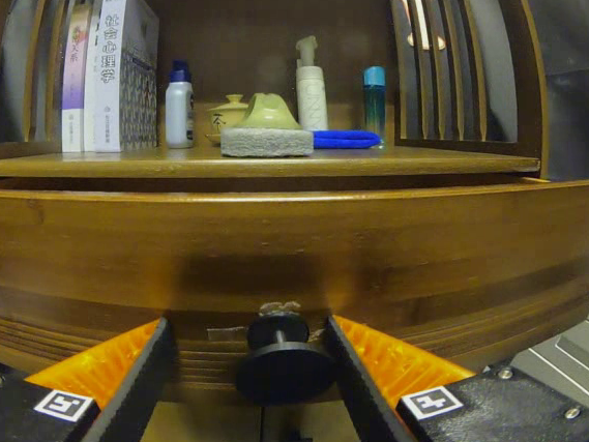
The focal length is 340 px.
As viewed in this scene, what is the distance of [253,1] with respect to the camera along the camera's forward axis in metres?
0.486

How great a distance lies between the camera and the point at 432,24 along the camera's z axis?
1.308 feet

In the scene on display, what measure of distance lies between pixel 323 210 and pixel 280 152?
0.116 m

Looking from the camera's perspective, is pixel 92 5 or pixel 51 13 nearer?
pixel 51 13

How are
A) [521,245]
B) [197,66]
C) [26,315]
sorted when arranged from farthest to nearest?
[197,66], [521,245], [26,315]

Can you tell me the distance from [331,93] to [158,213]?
511 millimetres

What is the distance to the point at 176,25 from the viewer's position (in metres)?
0.478

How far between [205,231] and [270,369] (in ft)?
0.233

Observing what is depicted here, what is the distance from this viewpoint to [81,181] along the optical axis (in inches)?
8.71

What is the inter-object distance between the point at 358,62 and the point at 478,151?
321 millimetres

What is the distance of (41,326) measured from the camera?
14.1cm

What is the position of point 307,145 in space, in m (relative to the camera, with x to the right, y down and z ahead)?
(0.011, -0.065, 0.251)

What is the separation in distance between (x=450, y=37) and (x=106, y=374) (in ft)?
1.686

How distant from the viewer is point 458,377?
0.306 feet

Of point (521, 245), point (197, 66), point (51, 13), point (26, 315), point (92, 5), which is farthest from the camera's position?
point (197, 66)

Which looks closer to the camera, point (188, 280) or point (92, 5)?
point (188, 280)

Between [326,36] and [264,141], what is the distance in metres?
0.432

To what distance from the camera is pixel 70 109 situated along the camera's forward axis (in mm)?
343

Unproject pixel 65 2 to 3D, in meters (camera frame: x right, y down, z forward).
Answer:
(-0.296, -0.327, 0.279)

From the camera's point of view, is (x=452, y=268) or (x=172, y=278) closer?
(x=172, y=278)

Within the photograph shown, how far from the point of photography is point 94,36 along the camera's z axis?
32.2 cm

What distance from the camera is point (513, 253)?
0.562ft

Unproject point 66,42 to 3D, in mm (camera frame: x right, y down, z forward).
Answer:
(-296, -264, 312)
